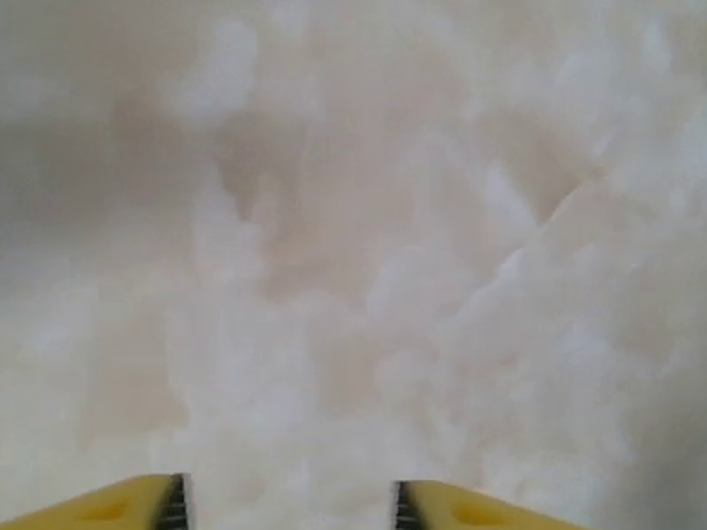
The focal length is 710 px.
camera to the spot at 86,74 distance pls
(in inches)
4.9 in

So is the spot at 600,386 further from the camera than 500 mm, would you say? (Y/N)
N

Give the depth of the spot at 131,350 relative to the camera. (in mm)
134 mm

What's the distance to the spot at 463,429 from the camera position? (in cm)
19.0 cm

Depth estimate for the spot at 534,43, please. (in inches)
7.8 in

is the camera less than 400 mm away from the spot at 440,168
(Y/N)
Y

